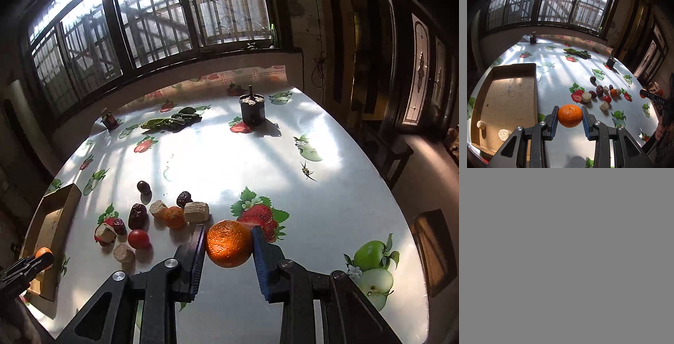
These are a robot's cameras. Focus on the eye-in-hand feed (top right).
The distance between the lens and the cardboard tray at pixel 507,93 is 19.3 cm.
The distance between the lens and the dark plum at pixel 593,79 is 31.9 cm.
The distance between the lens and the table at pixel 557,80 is 29.0 cm.
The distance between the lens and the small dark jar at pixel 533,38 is 50.3 cm.
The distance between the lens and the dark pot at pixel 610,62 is 48.7 cm.
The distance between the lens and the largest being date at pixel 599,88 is 27.9 cm.
